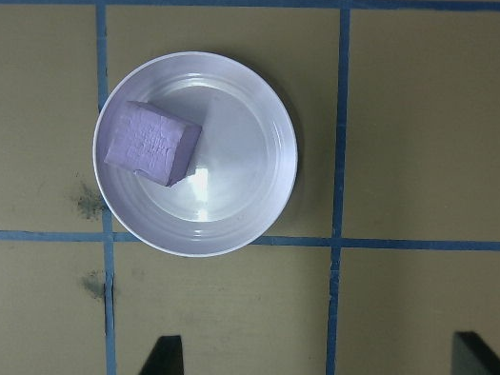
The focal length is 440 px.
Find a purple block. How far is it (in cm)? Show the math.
Pixel: (153, 144)
Edges: (116, 128), (189, 157)
Apparent size = √((189 - 116)² + (157 - 128)²) = 79 px
Physical size ≈ 7.3 cm
Distance = focal length · physical size / apparent size = 440 · 7.3 / 79 = 40.7 cm
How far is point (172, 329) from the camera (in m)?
0.480
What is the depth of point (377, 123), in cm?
44.5
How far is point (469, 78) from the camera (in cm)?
43.6
